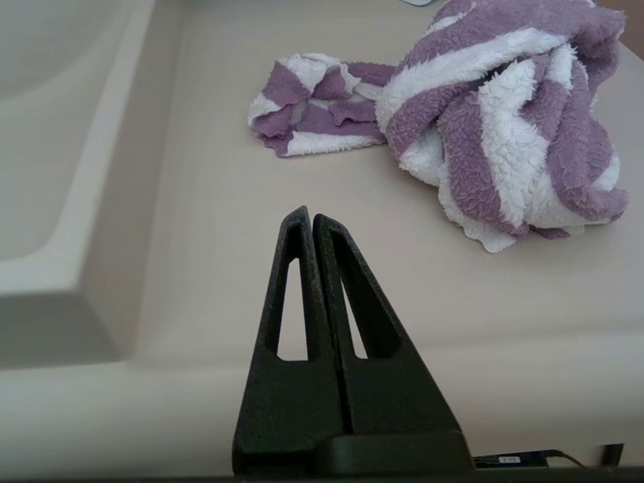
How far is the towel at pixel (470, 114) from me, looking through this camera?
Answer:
It's 0.214 m away.
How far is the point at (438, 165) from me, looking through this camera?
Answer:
It's 0.241 m away.
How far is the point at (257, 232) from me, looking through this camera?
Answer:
It's 0.243 m away.
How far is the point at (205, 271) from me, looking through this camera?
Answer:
It's 0.225 m away.
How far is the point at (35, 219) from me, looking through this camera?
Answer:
It's 0.268 m away.
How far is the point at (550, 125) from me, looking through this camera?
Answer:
It's 0.199 m away.
